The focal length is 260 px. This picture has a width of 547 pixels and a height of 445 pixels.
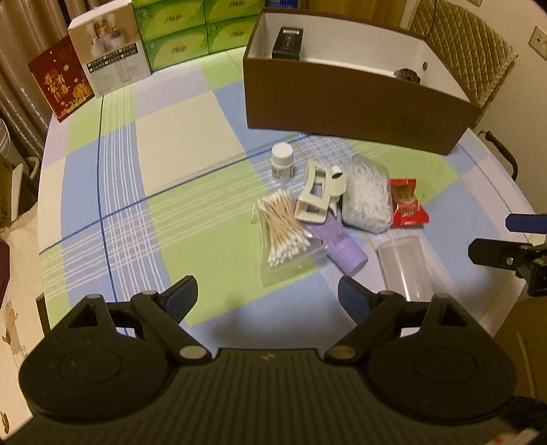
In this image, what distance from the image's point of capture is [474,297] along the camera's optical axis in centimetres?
23.3

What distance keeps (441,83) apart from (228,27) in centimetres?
43.8

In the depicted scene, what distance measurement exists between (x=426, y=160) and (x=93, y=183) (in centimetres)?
51.0

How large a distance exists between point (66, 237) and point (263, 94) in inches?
12.96

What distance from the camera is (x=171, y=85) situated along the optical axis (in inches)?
16.40

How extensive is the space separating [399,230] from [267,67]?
250mm

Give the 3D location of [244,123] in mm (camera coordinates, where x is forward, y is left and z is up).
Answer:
(362, 35, 139)

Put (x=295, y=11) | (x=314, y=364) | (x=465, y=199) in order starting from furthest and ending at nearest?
1. (x=295, y=11)
2. (x=465, y=199)
3. (x=314, y=364)

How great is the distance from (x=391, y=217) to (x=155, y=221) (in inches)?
10.85

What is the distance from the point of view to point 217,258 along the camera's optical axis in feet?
0.876

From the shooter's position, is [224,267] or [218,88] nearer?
[224,267]

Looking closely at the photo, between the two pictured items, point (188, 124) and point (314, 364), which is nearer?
point (314, 364)

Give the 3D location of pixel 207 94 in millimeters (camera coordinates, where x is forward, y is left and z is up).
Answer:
(398, 105, 213)

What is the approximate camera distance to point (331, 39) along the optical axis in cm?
40.9

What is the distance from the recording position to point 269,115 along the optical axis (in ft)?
1.080

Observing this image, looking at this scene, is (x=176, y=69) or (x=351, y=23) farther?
(x=176, y=69)

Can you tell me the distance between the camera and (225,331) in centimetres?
22.9

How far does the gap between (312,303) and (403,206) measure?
0.153 meters

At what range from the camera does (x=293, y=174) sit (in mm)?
313

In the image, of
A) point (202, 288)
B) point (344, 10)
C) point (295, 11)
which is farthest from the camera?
point (344, 10)

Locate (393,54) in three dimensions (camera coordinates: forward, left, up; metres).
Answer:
(0.407, -0.264, 0.342)

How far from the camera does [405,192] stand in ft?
0.911

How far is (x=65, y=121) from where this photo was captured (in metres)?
0.380
